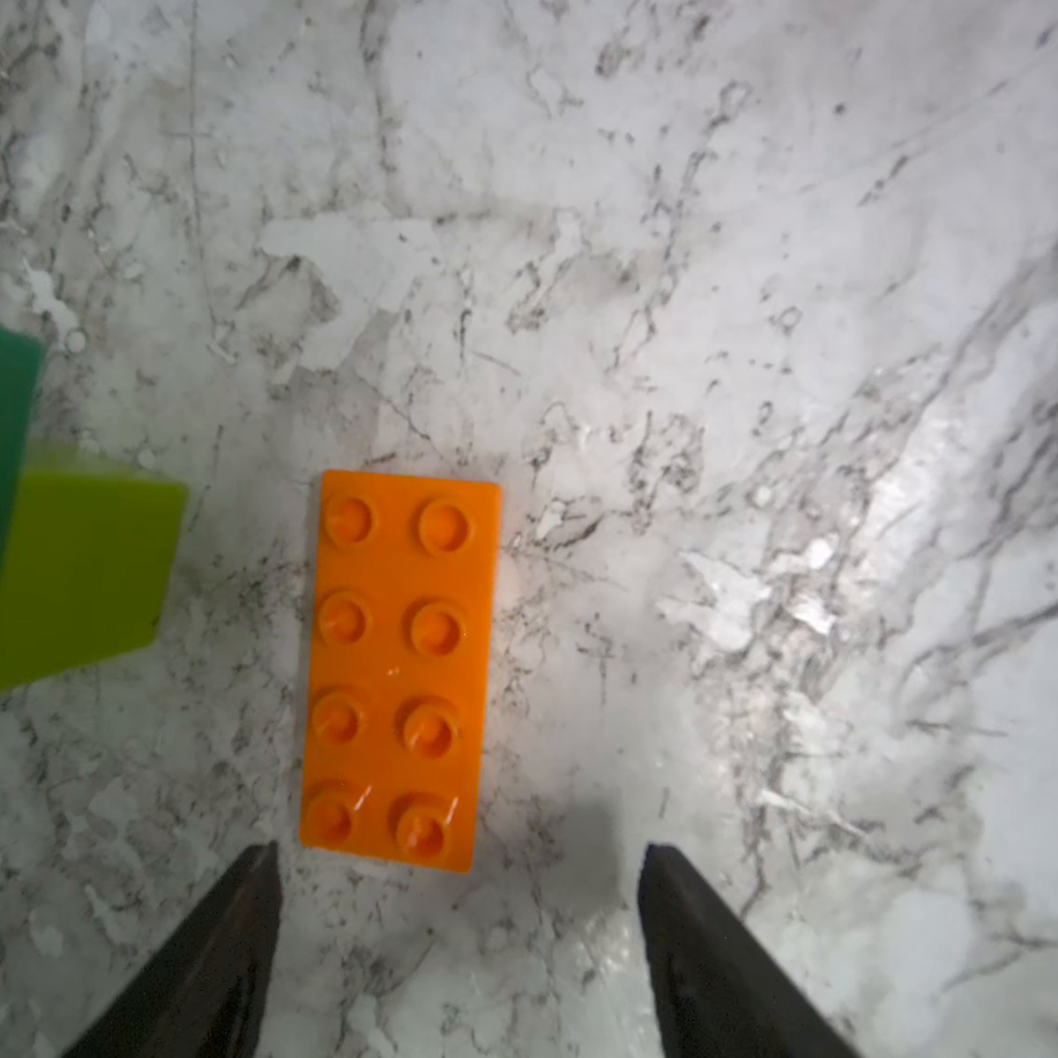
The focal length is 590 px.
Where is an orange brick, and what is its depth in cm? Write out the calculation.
Location: (409, 534)
Edges: (382, 858), (413, 478)
Apparent span = sqrt((413 - 382)^2 + (858 - 478)^2) = 381 px
True span ≈ 6.1 cm
Depth = focal length * true span / apparent span = 590 * 6.1 / 381 = 9.4 cm
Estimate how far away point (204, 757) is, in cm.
11.2
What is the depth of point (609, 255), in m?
0.099
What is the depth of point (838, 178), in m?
0.095
